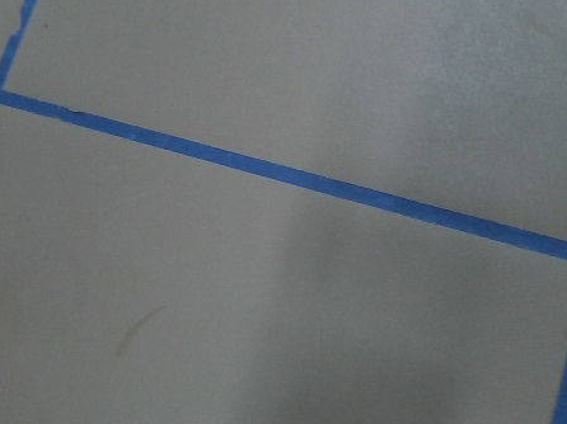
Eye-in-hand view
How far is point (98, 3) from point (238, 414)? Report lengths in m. 0.292 m
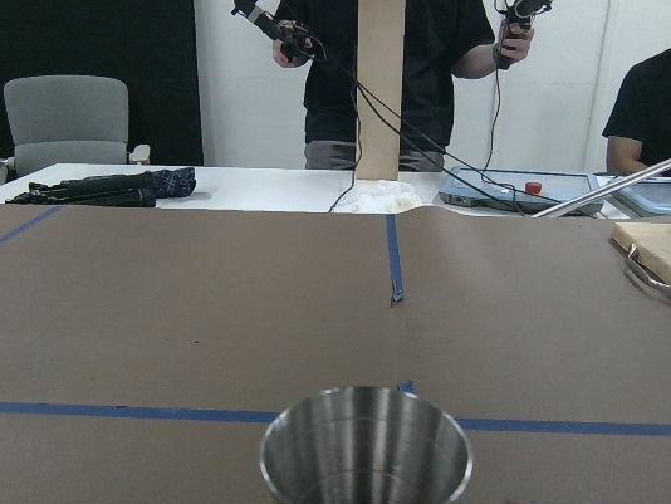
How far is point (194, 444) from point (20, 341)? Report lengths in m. 0.184 m
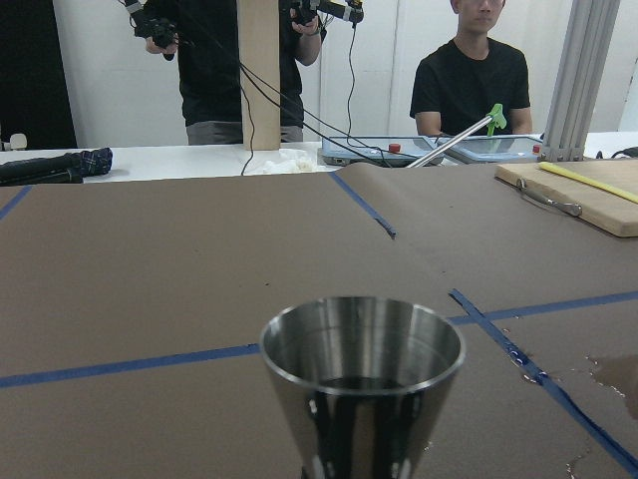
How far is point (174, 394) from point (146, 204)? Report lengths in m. 0.338 m
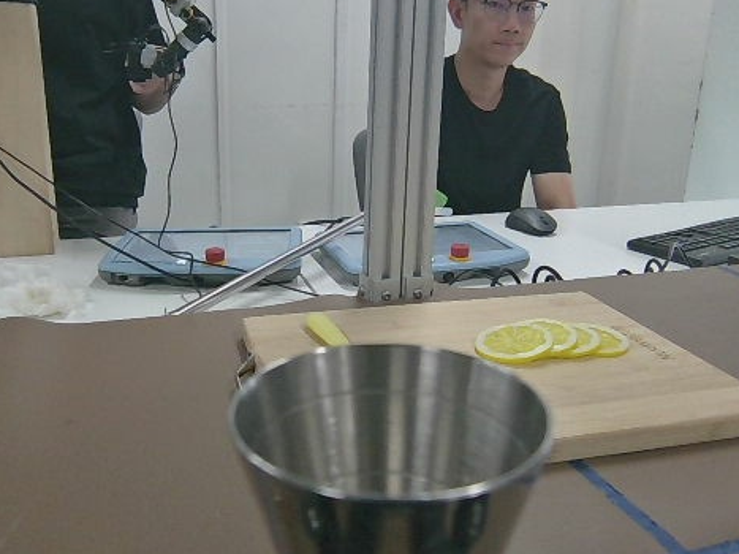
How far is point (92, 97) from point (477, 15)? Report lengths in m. 0.801 m
